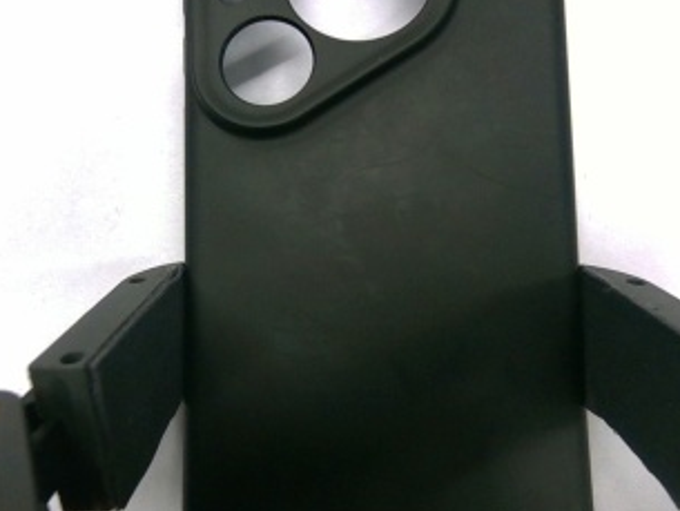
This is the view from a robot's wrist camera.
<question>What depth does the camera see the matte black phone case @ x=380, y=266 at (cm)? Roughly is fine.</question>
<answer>about 9 cm</answer>
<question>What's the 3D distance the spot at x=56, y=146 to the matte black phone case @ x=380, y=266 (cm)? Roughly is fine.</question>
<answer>about 9 cm</answer>
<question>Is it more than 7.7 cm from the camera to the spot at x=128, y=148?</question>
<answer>yep</answer>
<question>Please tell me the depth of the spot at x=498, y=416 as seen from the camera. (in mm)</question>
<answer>about 88 mm</answer>
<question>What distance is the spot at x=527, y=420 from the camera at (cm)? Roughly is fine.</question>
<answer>about 9 cm</answer>
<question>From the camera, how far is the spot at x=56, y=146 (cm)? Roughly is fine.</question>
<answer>about 12 cm</answer>
